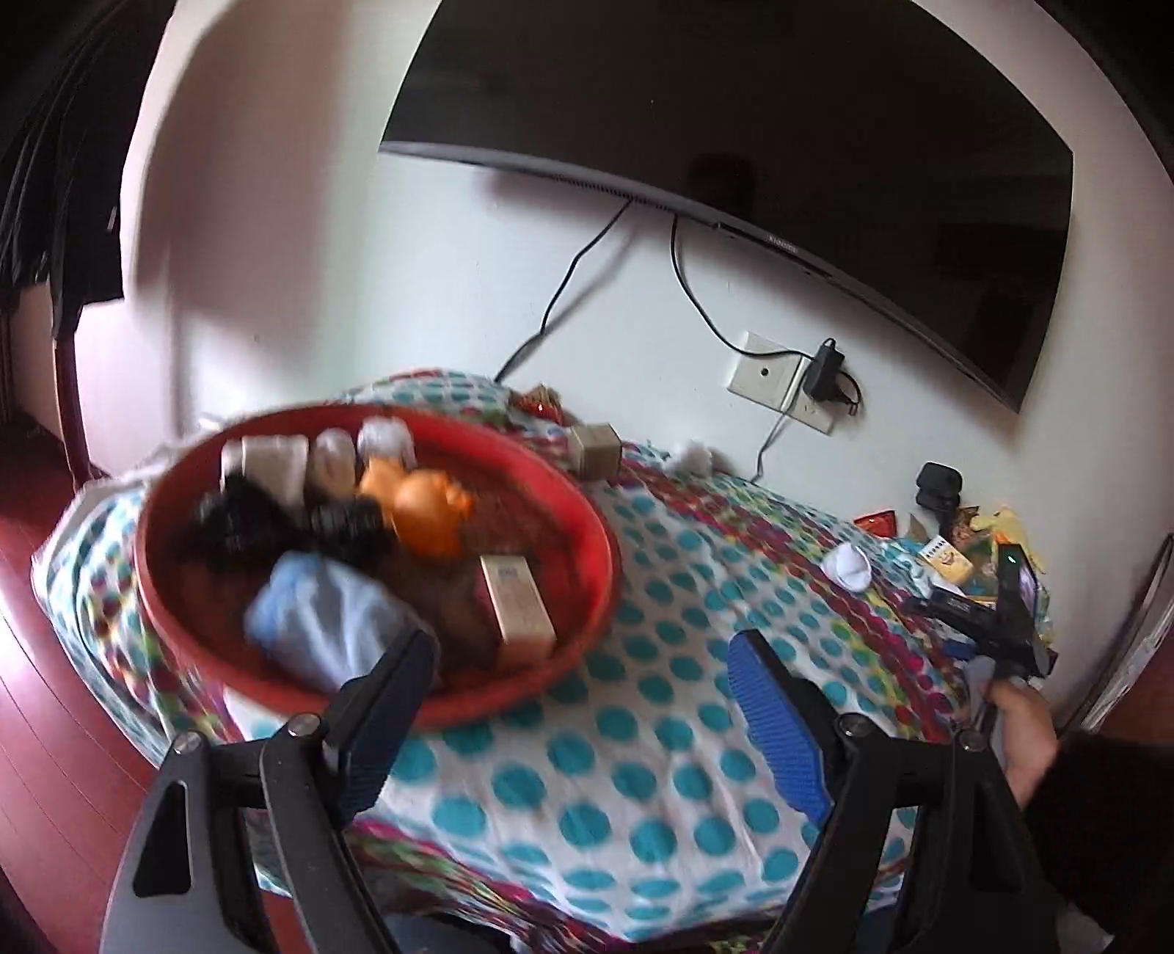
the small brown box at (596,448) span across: 5.1 cm
